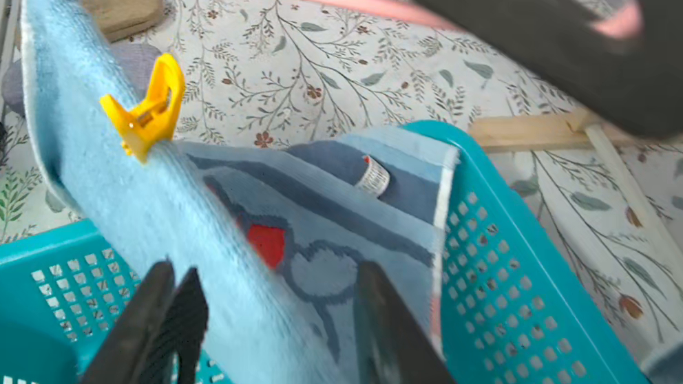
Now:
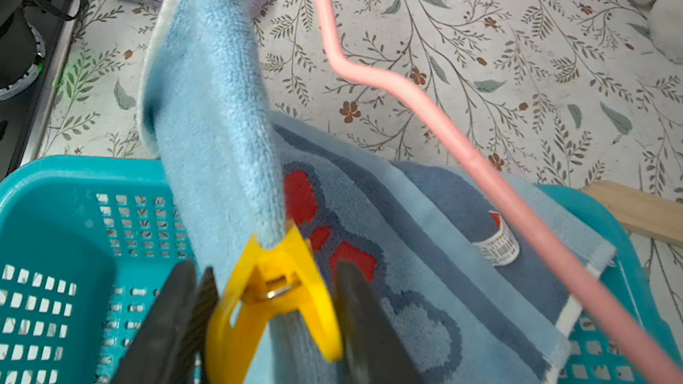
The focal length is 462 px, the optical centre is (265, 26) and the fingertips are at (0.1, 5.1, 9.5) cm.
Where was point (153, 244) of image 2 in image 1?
[103, 313]
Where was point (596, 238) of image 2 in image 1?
[444, 146]
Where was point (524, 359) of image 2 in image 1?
[415, 257]
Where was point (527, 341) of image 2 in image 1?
[414, 243]
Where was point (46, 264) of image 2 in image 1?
out of view
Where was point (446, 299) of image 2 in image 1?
[345, 237]
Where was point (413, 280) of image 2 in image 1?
[316, 232]
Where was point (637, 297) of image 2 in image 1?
[489, 180]
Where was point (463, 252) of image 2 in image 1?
[349, 195]
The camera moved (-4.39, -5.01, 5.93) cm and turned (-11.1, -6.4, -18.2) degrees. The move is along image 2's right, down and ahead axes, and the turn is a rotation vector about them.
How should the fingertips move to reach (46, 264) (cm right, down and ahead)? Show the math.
Same point in image 1: out of view, so can't triangulate
Depth by eye ≈ 26.5 cm
Right of the camera ≈ -12.6 cm
Down from the camera ≈ 12.7 cm
From the fingertips = (right, down, depth) − fingertips = (-12.6, 12.7, 26.5) − (0.1, 5.1, 9.5) = (-12.7, 7.6, 17.0) cm
Would the fingertips close on that exact spot? no
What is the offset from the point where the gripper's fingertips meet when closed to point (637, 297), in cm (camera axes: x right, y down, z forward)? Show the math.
Same point in image 1: (489, 180)
Lens distortion: small
Without the rotation = (489, 180) rotated by (11.1, 6.4, 18.2) degrees = (493, 161)
Shift in x = 493 − 637 = -144 px
Pixels from centre = 493 − 265 = 228 px
Depth = (focal length × move right − pixels from centre × move ahead) ÷ shift = (462 × (-4.39) − 228 × 5.93) ÷ (-144) = (-2028.18 − 1352.04) ÷ (-144) = -3380.22 ÷ (-144) = 23.5 cm
Right of the camera ≈ 19.0 cm
Down from the camera ≈ 12.9 cm
From the fingertips = (right, down, depth) − fingertips = (19.0, 12.9, 23.5) − (0.1, 5.1, 9.5) = (18.9, 7.8, 14.0) cm
Would the fingertips close on that exact spot? no
